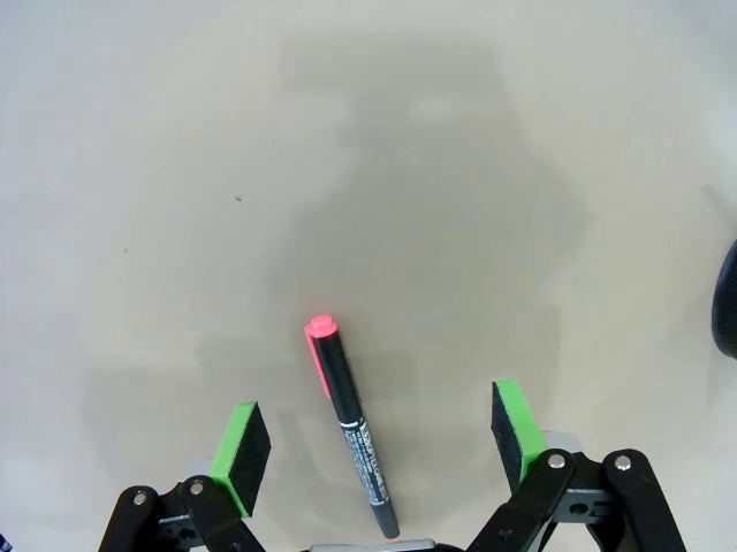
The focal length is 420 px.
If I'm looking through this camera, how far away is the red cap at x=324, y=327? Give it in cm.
15.7
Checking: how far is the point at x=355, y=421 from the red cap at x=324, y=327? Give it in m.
0.044
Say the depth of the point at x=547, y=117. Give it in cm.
13.8
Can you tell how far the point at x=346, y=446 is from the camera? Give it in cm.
18.4
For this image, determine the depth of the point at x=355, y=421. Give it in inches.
6.6
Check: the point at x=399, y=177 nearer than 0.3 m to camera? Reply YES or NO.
YES.
